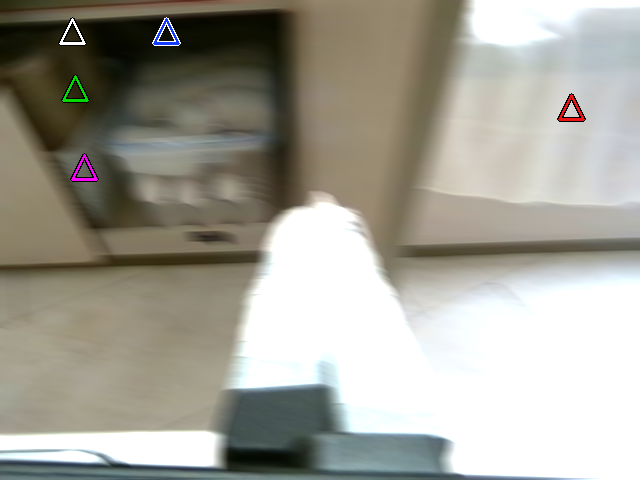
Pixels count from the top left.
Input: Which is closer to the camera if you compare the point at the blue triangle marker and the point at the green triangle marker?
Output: The point at the green triangle marker.
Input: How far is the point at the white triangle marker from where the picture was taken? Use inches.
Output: 30.2 inches.
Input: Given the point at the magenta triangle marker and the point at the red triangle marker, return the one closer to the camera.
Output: The point at the red triangle marker.
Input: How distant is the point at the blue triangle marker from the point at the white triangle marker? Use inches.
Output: 10.1 inches.
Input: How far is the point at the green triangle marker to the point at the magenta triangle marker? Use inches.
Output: 6.3 inches.
